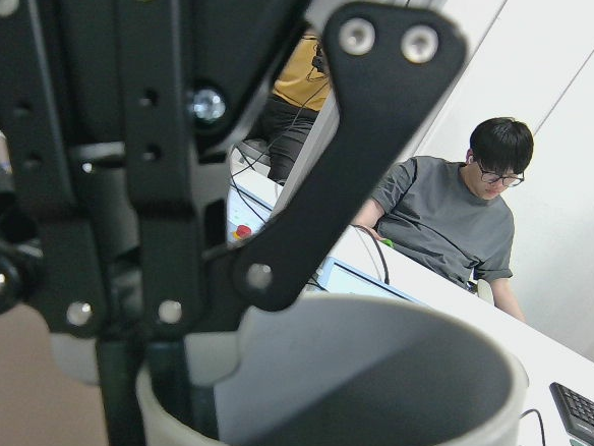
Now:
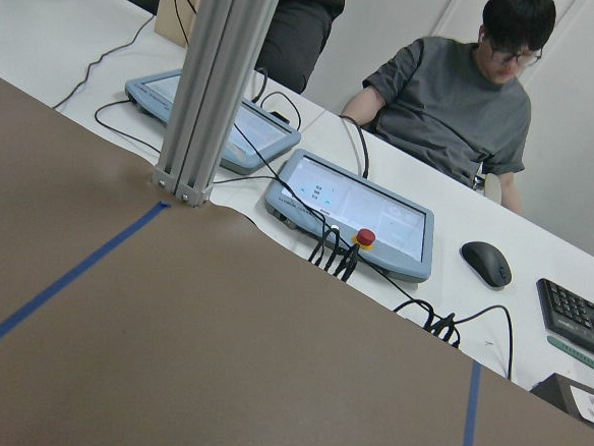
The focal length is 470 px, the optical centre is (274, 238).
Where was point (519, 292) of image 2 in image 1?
[536, 395]
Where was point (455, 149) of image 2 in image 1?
[450, 256]
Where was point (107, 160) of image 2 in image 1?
hidden
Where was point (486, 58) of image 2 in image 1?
[476, 178]
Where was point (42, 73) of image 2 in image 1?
hidden
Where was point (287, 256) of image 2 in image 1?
hidden
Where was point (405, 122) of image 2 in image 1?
[403, 230]
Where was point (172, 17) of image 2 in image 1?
hidden
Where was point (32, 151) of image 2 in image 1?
hidden
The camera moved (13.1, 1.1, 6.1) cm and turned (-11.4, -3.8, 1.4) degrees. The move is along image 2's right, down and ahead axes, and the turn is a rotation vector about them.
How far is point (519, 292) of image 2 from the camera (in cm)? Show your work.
Same point in image 1: (536, 395)
Lens distortion: small
Without the rotation = (536, 395) rotated by (11.4, 3.8, -1.4) degrees = (568, 294)
Disparity in x = 568 − 519 = 49 px
Pixels from centre = 568 − 274 = 294 px
Depth = (focal length × move right − pixels from centre × move ahead) ÷ disparity = (470 × 13.1 − 294 × 6.1) ÷ 49 = (6157 − 1793.4) ÷ 49 = 4363.6 ÷ 49 = 89.1 cm
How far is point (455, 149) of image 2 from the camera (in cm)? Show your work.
Same point in image 1: (450, 256)
Lens distortion: small
Without the rotation = (450, 256) rotated by (11.4, 3.8, -1.4) degrees = (488, 156)
Disparity in x = 488 − 455 = 33 px
Pixels from centre = 488 − 274 = 214 px
Depth = (focal length × move right − pixels from centre × move ahead) ÷ disparity = (470 × 13.1 − 214 × 6.1) ÷ 33 = (6157 − 1305.4) ÷ 33 = 4851.6 ÷ 33 = 147.0 cm
